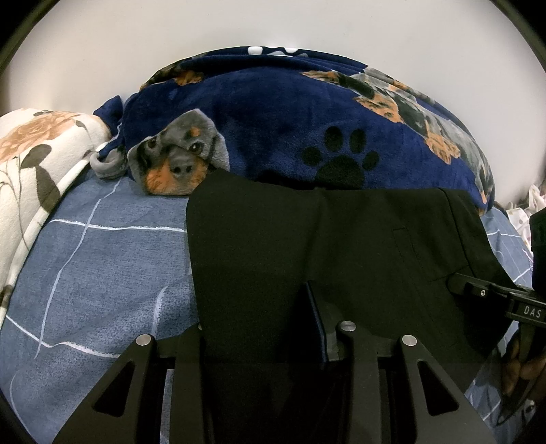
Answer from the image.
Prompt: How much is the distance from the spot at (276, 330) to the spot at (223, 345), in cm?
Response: 2.9 centimeters

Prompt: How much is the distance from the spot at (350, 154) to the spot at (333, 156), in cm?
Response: 1.8 centimeters

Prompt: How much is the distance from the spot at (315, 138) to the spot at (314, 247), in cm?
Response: 9.9 centimeters

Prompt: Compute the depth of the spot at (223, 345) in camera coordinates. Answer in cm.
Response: 8.1 centimeters

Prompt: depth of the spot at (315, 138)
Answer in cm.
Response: 17.0 centimeters

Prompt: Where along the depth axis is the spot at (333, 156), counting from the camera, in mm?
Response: 179 millimeters

